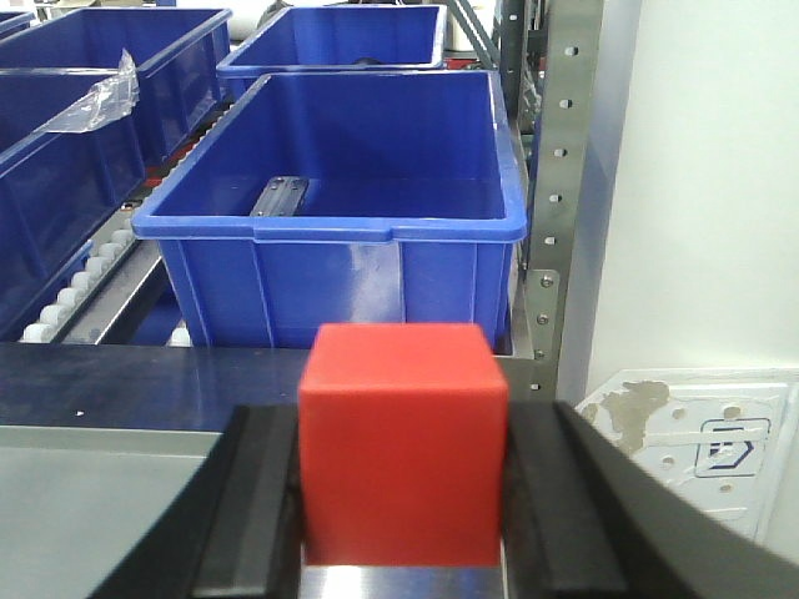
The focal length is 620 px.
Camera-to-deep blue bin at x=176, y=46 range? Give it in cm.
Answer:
Close to 104.7 cm.
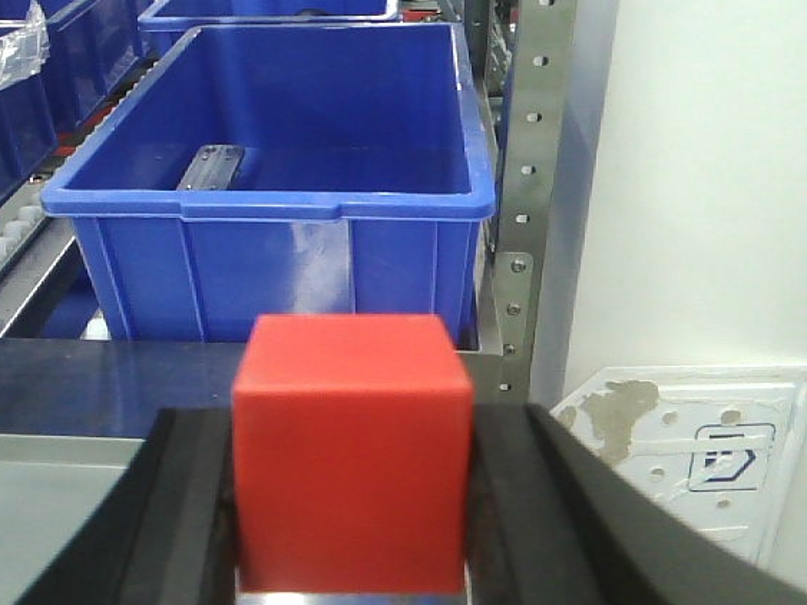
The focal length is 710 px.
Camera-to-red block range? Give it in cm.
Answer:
Close to 9.2 cm.
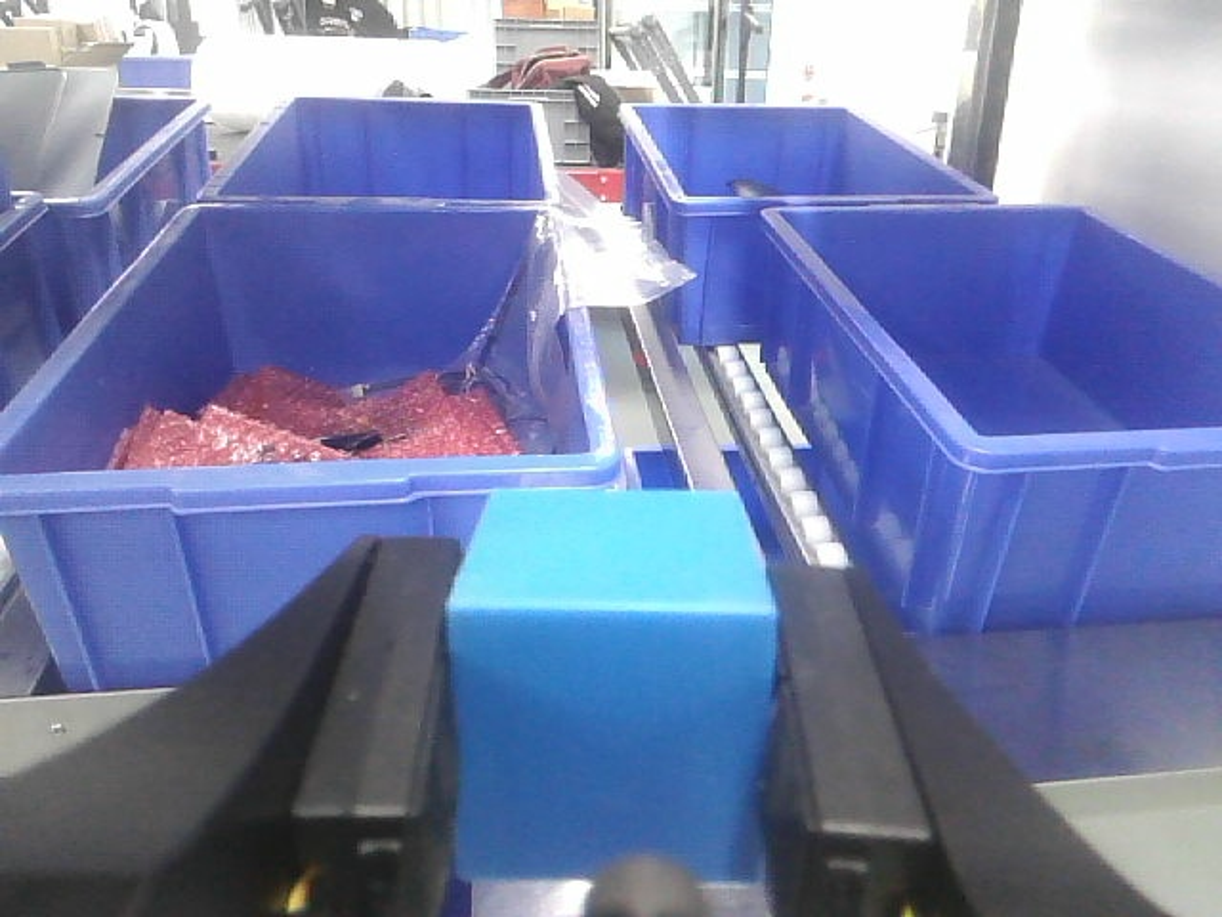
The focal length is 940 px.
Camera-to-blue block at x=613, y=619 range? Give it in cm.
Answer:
Close to 9.4 cm.
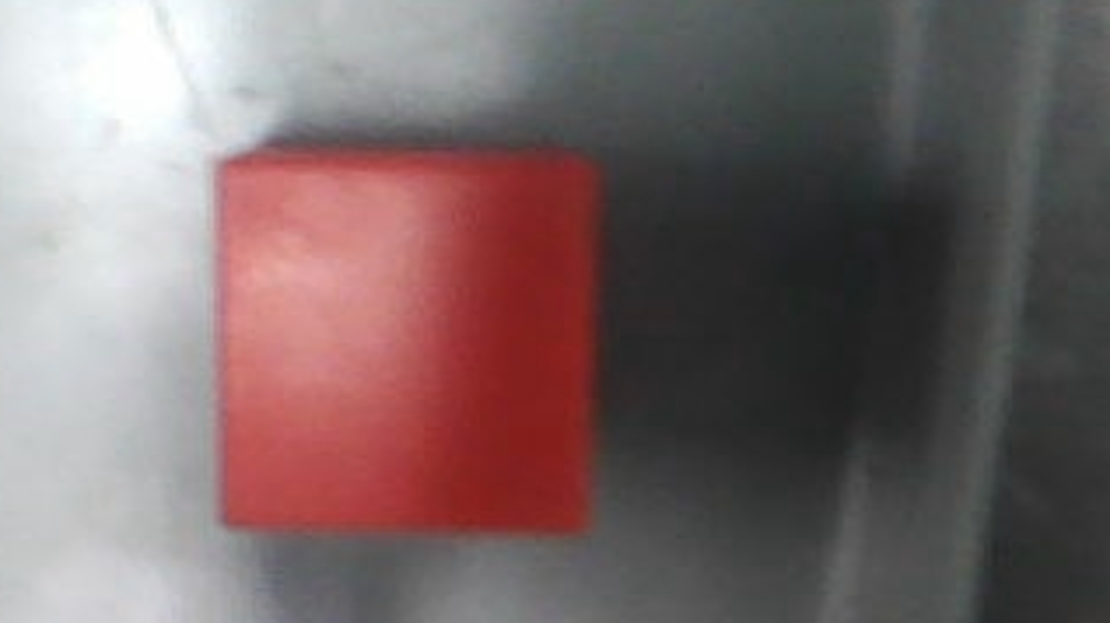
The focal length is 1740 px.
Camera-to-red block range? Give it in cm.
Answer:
Close to 16.5 cm.
